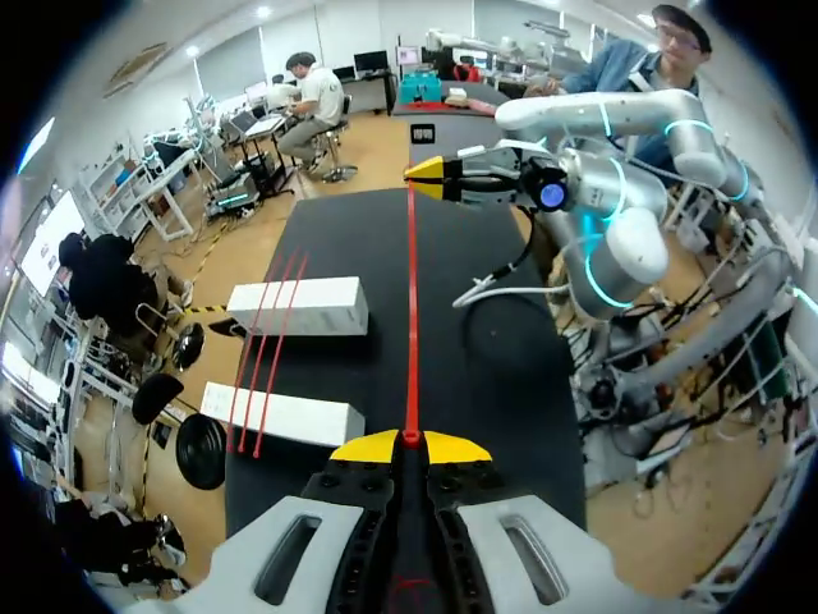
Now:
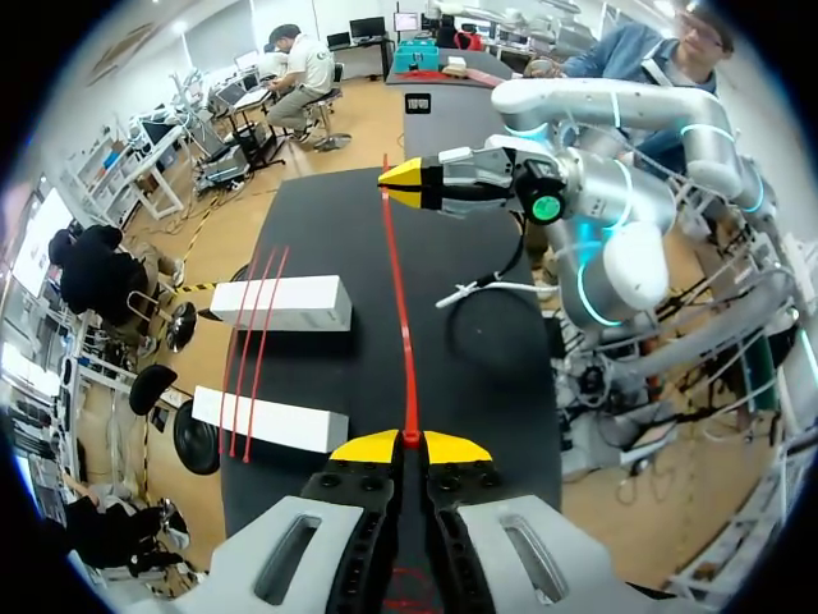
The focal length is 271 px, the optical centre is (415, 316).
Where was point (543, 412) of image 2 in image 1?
[558, 413]
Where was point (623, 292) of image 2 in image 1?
[627, 265]
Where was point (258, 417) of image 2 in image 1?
[272, 412]
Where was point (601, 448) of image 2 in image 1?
[616, 459]
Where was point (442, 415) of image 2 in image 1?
[461, 418]
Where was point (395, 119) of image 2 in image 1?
[400, 151]
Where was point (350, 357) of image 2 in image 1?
[367, 360]
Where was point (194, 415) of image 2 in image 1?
[203, 412]
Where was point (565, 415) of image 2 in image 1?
[578, 430]
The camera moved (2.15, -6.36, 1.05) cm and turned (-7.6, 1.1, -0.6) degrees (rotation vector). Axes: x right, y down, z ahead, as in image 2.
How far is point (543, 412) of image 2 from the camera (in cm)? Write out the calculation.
Same point in image 1: (558, 413)
Lens distortion: too large to triangulate
Depth by eye ≈ 45.0 cm
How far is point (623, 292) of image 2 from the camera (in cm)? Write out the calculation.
Same point in image 1: (627, 265)
Lens distortion: too large to triangulate
Depth by eye ≈ 23.3 cm
